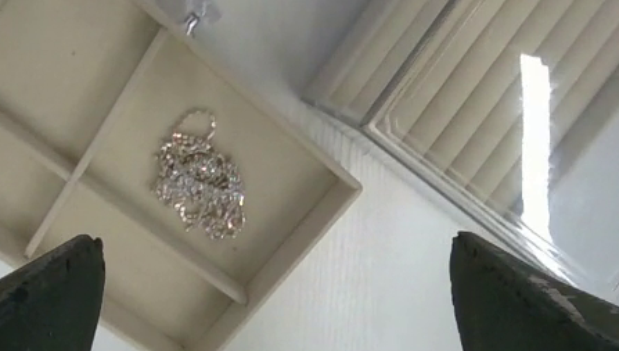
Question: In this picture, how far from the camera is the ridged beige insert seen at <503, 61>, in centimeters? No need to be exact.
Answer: About 33 cm

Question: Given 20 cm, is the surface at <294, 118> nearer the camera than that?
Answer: No

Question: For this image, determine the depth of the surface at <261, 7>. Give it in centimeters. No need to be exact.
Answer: About 29 cm

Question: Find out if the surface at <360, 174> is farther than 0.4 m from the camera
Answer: No

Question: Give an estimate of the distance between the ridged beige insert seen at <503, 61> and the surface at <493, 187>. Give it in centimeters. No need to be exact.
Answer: About 7 cm

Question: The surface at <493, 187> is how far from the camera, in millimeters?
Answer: About 342 mm

